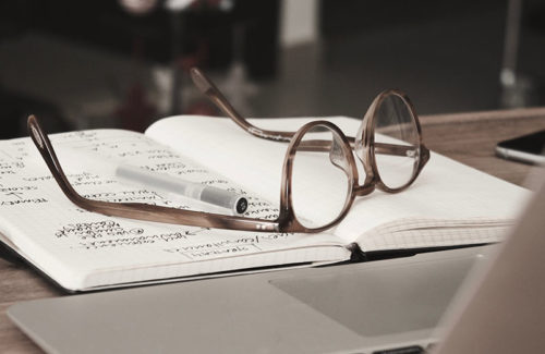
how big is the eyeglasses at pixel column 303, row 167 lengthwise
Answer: 16.9 cm
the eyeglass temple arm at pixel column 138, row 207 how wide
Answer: 0.7 cm
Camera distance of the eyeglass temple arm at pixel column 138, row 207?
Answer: 67.4 cm
